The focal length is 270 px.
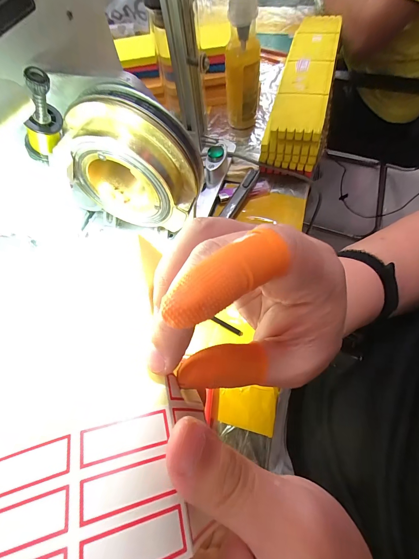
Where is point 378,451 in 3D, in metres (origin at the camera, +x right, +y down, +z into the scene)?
(0.162, 0.166, 0.258)

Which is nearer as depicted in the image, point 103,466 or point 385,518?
point 103,466

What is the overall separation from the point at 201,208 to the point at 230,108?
20.0 cm

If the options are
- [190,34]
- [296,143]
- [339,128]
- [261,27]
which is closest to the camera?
[190,34]

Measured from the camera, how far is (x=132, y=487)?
89 mm

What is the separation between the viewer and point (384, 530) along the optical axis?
21.9 cm

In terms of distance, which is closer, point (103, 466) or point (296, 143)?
point (103, 466)

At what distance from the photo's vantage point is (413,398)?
0.268 meters

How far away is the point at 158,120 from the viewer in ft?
0.629

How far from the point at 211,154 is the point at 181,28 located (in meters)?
0.137

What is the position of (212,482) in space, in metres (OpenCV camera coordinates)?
(0.001, 0.069, 0.091)

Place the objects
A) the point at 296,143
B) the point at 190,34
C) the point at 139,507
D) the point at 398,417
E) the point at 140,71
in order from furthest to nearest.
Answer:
the point at 140,71
the point at 296,143
the point at 190,34
the point at 398,417
the point at 139,507

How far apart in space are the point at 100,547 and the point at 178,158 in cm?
21.7

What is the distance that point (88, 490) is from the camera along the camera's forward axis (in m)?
0.086

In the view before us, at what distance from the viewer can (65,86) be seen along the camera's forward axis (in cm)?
21.3

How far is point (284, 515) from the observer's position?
0.093 m

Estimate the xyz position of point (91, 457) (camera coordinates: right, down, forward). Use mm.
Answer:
(-41, 61, 92)

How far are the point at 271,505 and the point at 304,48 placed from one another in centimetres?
63.5

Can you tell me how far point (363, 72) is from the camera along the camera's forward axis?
739mm

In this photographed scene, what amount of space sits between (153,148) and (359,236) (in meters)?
1.356

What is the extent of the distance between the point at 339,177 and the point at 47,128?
3.958 feet

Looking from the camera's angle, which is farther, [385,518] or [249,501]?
[385,518]

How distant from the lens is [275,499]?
94mm
